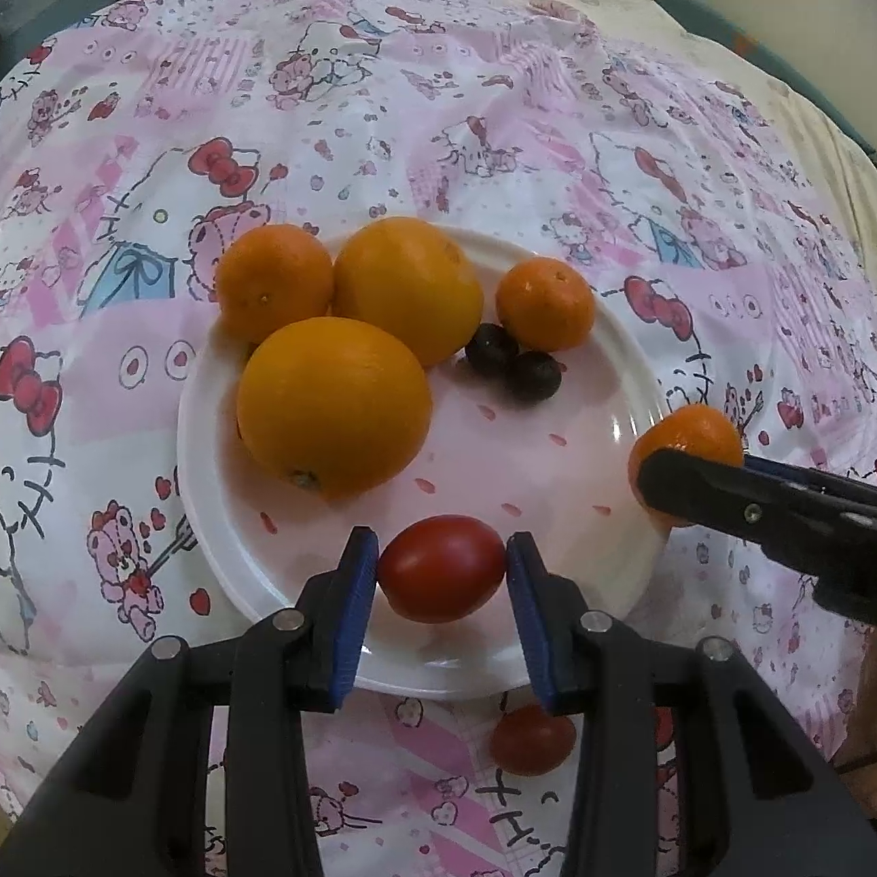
**Is it the plate or the tomato @ 443,565 that's farther from the camera?**
plate

**check: width of the tomato @ 443,565 < 3 in? (Y/N)**
Y

**Estimate the distance that separates the glossy pink cartoon-print cloth @ 152,133 and the tomato @ 443,565. (in inches) Roughly is fine.**
13

